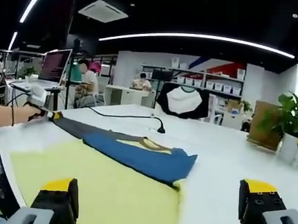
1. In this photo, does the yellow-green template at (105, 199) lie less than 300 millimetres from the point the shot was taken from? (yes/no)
yes
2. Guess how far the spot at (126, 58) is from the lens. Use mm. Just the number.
6374
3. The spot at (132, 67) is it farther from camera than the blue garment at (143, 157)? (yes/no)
yes
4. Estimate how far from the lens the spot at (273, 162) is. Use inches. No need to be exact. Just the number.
17
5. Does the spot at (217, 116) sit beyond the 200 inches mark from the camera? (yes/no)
no
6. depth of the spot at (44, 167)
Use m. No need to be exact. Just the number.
0.24
